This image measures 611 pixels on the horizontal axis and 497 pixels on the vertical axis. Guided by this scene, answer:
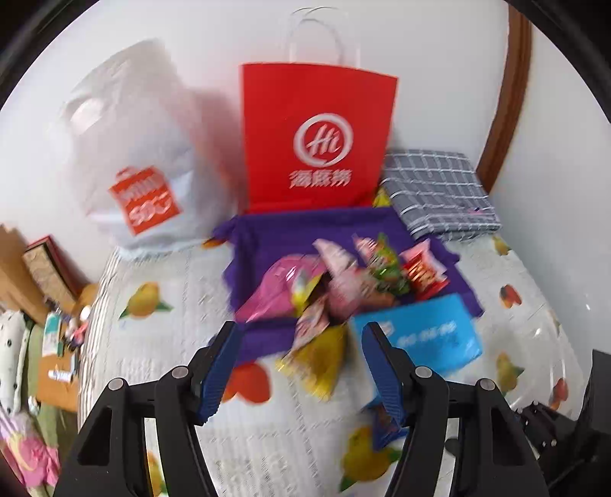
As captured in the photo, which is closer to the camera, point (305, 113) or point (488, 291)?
point (305, 113)

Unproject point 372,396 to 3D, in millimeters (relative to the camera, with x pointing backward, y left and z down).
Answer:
(-177, -64, 116)

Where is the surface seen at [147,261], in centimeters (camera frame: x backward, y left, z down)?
(-33.5, 25.8, -0.6)

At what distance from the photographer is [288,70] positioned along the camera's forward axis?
0.22 m

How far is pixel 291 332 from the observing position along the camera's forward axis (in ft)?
0.77

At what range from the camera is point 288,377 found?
0.24m

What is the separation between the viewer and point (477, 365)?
23.5cm

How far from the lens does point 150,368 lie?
0.22 metres

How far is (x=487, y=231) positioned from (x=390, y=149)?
305mm

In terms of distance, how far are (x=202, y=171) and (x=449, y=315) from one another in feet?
1.17

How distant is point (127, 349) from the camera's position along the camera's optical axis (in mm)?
229

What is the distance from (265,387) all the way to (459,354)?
8.30 inches

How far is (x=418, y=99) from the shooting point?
0.37 m

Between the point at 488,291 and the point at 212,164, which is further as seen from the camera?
the point at 488,291

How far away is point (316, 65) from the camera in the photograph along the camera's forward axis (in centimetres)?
21.6

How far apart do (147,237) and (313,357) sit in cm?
29.2

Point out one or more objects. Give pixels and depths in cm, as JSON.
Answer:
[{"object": "yellow packet", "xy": [321, 359], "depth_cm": 19.7}, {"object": "red paper bag", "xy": [317, 142], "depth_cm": 30.2}, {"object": "purple cloth", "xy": [298, 233], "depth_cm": 38.2}]

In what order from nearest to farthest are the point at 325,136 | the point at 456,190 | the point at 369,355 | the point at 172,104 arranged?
1. the point at 369,355
2. the point at 172,104
3. the point at 325,136
4. the point at 456,190
